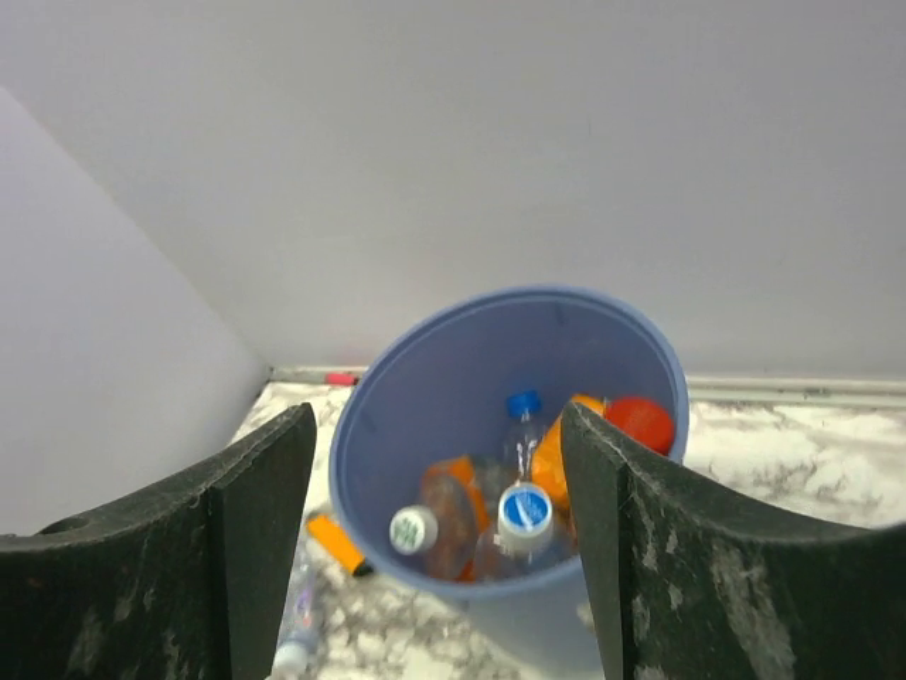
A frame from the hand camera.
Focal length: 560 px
How far apart are the jaw tips and the bin at pixel (429, 403)? [cm]
Around 33.3cm.

